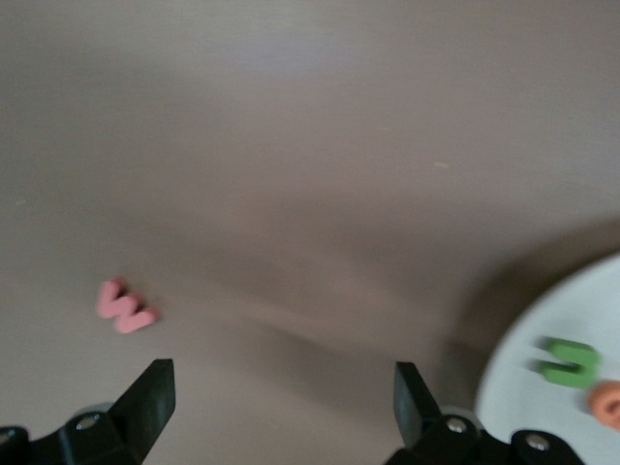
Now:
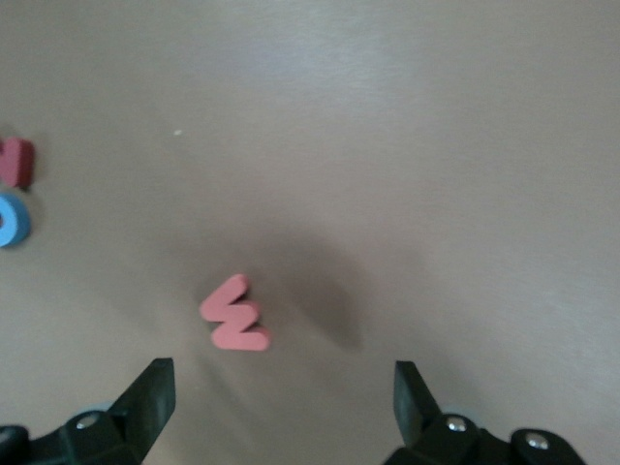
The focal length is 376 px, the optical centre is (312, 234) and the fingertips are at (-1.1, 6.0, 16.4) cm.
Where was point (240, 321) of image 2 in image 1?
[127, 309]
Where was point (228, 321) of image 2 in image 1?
[119, 312]
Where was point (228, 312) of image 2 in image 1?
[116, 307]
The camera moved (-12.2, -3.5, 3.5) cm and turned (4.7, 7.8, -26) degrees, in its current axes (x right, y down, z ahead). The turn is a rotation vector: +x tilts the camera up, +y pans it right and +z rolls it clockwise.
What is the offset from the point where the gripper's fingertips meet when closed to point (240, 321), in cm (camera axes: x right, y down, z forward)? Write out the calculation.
In image 1: (127, 309)
Lens distortion: small
Corrected for the turn = (127, 309) rotated by (-4.7, -7.8, 26) degrees = (34, 238)
Parallax in x = 34 - 240 = -206 px
Pixels from centre = 34 - 312 = -278 px
Depth = (focal length · move right - pixels from centre · move ahead) / parallax = (376 · (-12.2) - (-278) · 3.5) / (-206) = (-4587.2 - (-973)) / (-206) = -3614.2 / (-206) = 17.5 cm
Right of the camera = (x - centre x) · depth / focal length = (240 - 312) · 17.5 / 376 = -3.4 cm
Down from the camera = (y - centre y) · depth / focal length = (321 - 234) · 17.5 / 376 = 4.0 cm
Offset = (right, down, depth) - fingertips = (-3.4, 4.0, 17.5) - (-1.1, 6.0, 16.4) = (-2.3, -2.0, 1.1) cm
Is that point where the fingertips would close? maybe
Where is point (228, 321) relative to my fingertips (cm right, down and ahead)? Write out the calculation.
In image 1: (119, 312)
Lens distortion: small
Corrected for the turn = (119, 312) rotated by (-4.7, -7.8, 26) degrees = (24, 237)
Parallax in x = 24 - 228 = -204 px
Pixels from centre = 24 - 312 = -288 px
Depth = (focal length · move right - pixels from centre · move ahead) / parallax = (376 · (-12.2) - (-288) · 3.5) / (-204) = (-4587.2 - (-1008)) / (-204) = -3579.2 / (-204) = 17.5 cm
Right of the camera = (x - centre x) · depth / focal length = (228 - 312) · 17.5 / 376 = -3.9 cm
Down from the camera = (y - centre y) · depth / focal length = (321 - 234) · 17.5 / 376 = 4.0 cm
Offset = (right, down, depth) - fingertips = (-3.9, 4.0, 17.5) - (-1.1, 6.0, 16.4) = (-2.8, -2.0, 1.1) cm
Is that point where the fingertips would close? maybe
